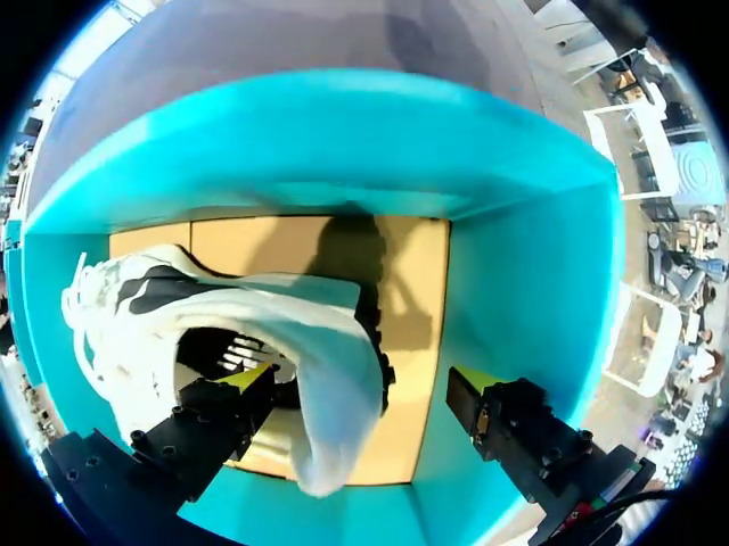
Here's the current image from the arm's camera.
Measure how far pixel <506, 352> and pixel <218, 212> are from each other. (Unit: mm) 188
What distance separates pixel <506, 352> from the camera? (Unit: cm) 9.8
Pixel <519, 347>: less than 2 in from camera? no
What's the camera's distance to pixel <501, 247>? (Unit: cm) 10.7
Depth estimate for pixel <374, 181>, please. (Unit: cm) 8.9
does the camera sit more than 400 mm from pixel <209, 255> no
